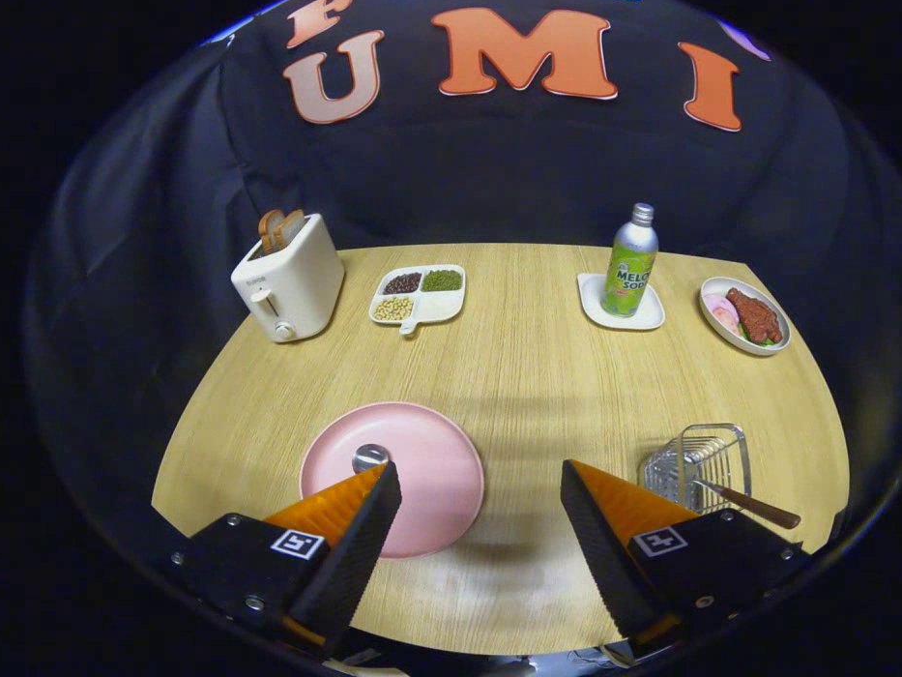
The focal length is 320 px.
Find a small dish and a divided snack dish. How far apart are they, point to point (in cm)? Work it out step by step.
Small dish: at (720, 283), depth ≈ 47.0 cm
Divided snack dish: at (437, 303), depth ≈ 50.0 cm
Gap across the image ≈ 53.1 cm
Depth gap = 50.0 - 47.0 = 3.0 cm
Total distance = √(gap across the image² + depth gap²) = √(53.1² + 3.0²) = 53.2 cm
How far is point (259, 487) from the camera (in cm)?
28.2
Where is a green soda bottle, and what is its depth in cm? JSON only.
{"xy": [634, 248], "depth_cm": 35.9}
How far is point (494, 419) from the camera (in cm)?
35.6
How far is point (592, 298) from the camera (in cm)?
49.2
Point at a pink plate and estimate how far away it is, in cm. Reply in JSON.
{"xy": [428, 446], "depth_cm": 32.6}
